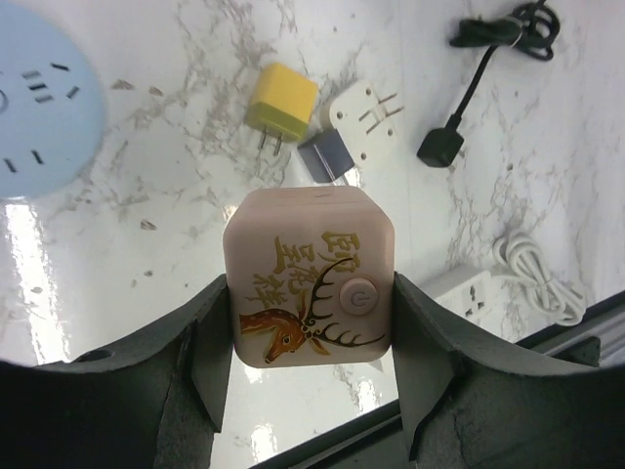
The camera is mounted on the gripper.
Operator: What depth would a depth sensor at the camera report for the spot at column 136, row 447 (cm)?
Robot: 6.7
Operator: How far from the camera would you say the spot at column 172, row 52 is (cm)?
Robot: 25.7
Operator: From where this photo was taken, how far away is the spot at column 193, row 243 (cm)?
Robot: 27.9
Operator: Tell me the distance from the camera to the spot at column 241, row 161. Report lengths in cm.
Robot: 29.0
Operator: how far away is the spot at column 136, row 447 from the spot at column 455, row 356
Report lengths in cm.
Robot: 6.3
